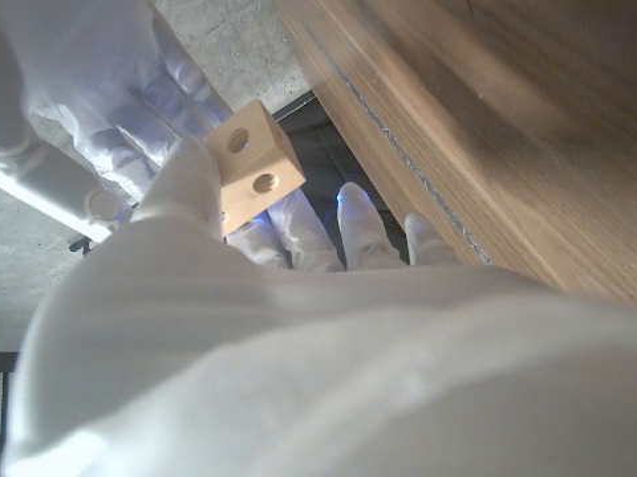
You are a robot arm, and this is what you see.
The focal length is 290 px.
The spot at column 254, row 20 is less than 300mm from camera, true? No.
The spot at column 564, row 149 is how far from the spot at column 506, row 61? I need it in millimeters. Leave out the unit. 47
Is the gap between the camera and the spot at column 564, row 149 smaller than 95mm? No.
the depth at the spot at column 300, row 78? I need it in millimeters. Leave out the unit. 835
What depth does the camera see the spot at column 251, row 70 at? I need it in millimeters. Leave out the unit. 765
